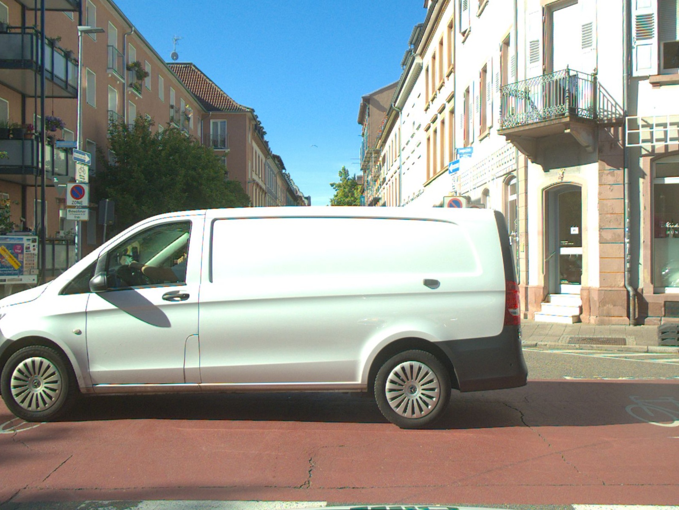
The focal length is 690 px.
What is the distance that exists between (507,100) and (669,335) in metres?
6.44

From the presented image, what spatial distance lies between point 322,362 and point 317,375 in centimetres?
13

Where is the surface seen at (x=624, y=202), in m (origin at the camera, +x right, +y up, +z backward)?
(6.11, 1.08, -14.48)

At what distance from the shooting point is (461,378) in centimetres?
580

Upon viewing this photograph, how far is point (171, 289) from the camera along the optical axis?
6.20 m

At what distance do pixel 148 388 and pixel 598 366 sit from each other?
6098 millimetres

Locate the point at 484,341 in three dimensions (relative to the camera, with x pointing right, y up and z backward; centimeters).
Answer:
(124, -70, -579)

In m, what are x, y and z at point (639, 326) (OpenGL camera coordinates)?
(6.27, -1.41, -14.08)

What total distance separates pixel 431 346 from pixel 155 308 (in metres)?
2.48

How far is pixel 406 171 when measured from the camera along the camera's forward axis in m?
43.4

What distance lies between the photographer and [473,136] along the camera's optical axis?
22.7 meters

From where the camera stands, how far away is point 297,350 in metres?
6.06

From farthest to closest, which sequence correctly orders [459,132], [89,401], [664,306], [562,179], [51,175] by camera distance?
[459,132] > [51,175] > [562,179] > [664,306] > [89,401]

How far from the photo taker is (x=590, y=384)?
7.81m

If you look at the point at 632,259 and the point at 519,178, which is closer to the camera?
the point at 632,259

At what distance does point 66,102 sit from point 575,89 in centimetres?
1985

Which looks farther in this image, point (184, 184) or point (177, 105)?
point (177, 105)

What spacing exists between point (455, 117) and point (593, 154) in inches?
436

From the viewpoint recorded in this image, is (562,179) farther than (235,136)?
No

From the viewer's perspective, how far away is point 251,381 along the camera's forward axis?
20.0 ft

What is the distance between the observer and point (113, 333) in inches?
246

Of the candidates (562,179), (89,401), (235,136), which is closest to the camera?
(89,401)

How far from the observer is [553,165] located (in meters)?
15.8
